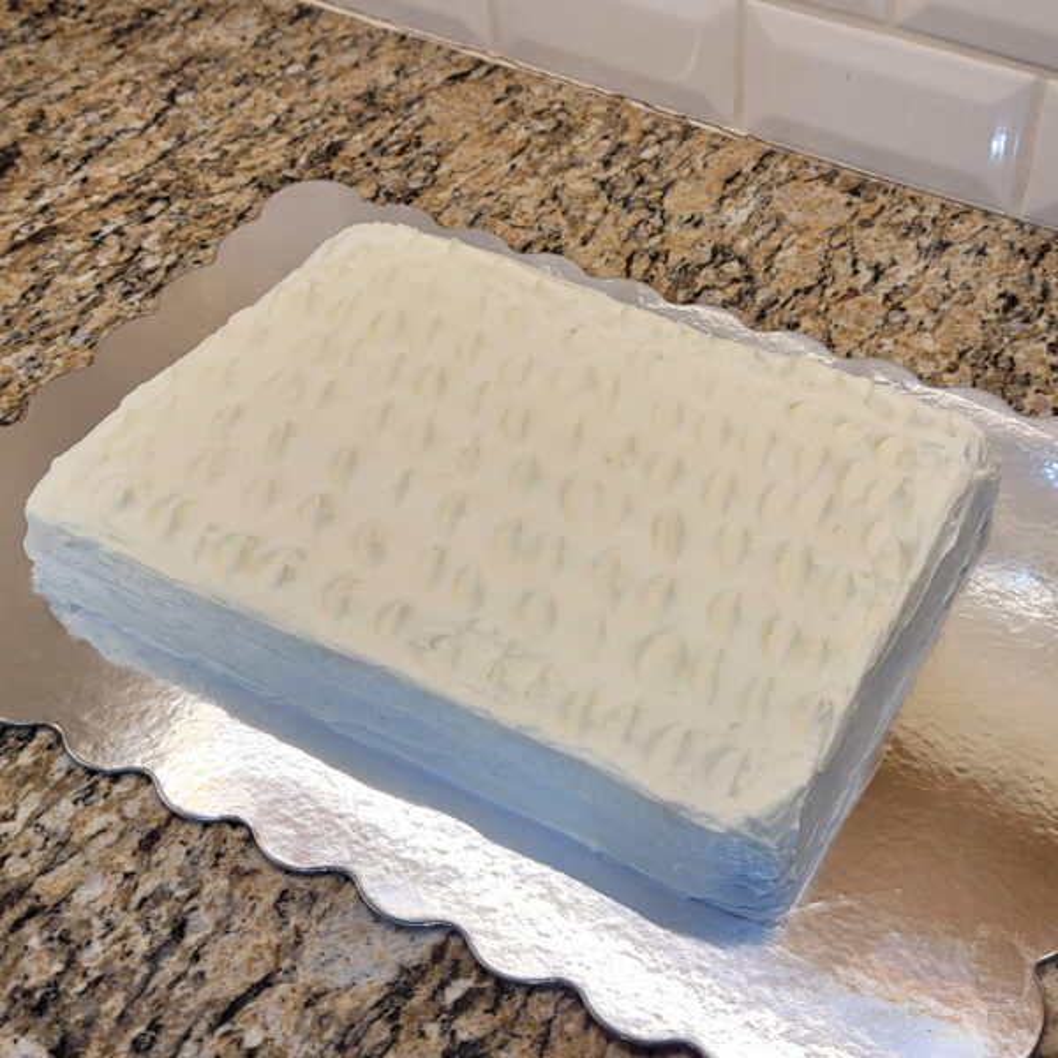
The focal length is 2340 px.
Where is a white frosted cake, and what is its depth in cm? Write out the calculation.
Location: (535, 549)
Opposite edges: (69, 450), (923, 640)
Span in the image = sqrt((923 - 69)^2 + (640 - 450)^2) = 875 px
Actual span ≈ 32.0 cm
Depth = focal length * actual span / span in the image = 2340 * 32.0 / 875 = 85.6 cm
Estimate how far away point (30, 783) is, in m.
0.885
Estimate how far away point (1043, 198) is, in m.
1.043
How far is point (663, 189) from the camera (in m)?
1.101
